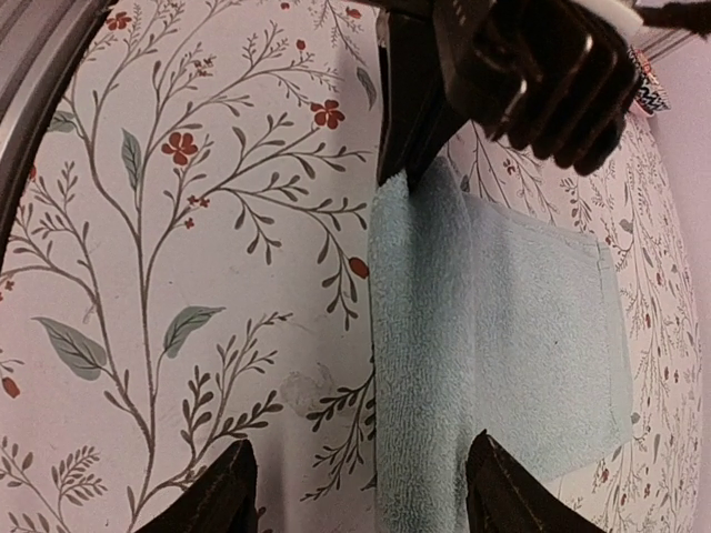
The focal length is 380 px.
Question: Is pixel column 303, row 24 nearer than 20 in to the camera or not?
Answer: Yes

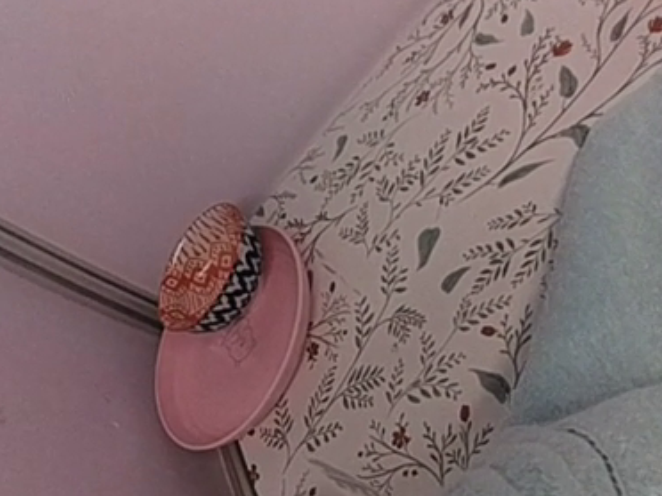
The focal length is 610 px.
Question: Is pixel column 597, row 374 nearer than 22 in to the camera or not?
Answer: Yes

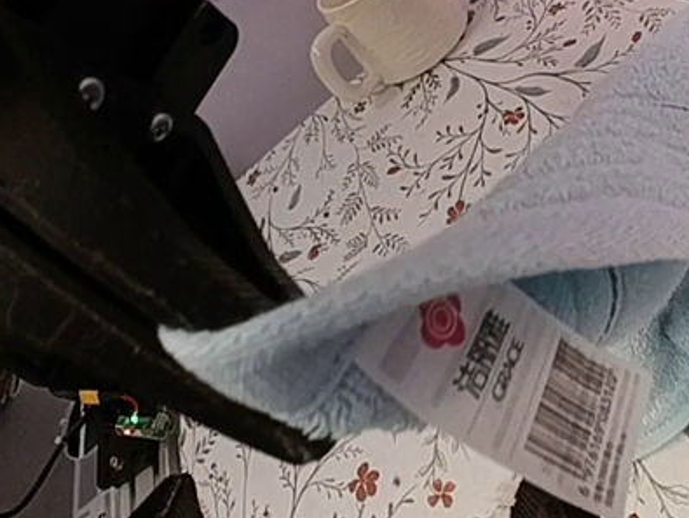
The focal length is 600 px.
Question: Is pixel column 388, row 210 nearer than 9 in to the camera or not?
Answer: No

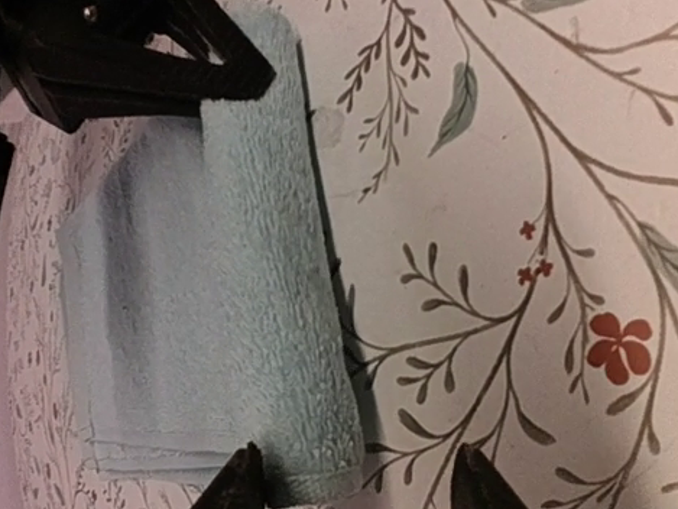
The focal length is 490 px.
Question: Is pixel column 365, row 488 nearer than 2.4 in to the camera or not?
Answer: No

